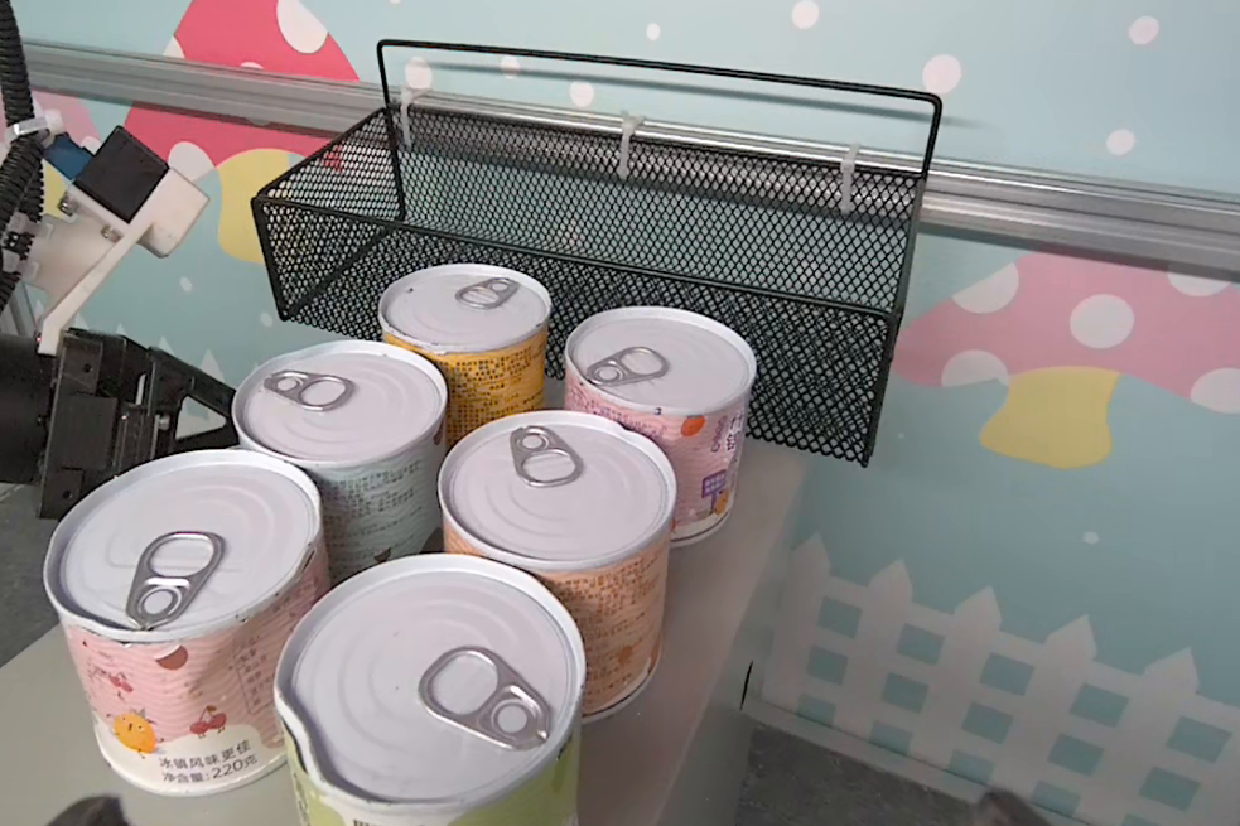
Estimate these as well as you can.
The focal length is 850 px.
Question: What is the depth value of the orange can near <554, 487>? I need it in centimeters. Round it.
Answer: 27 centimeters

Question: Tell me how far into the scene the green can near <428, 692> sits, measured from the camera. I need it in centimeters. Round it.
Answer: 20 centimeters

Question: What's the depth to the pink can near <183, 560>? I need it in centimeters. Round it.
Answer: 24 centimeters

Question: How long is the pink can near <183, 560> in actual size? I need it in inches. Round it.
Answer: 4 inches

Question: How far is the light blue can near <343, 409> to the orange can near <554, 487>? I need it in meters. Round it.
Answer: 0.08 meters

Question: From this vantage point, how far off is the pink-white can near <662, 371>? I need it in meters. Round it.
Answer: 0.33 meters

